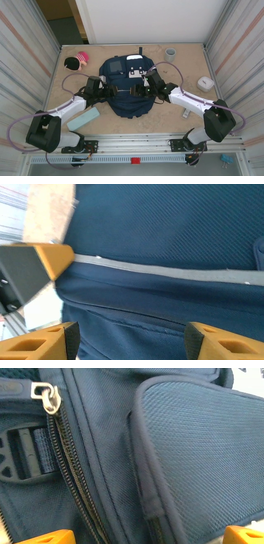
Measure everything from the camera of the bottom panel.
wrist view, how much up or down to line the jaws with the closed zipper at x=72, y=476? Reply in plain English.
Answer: 2.3 cm up in the tool frame.
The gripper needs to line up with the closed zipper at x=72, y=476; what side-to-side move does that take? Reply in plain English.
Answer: About 4.0 cm to the left.
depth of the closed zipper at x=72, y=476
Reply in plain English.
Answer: 10.0 cm.
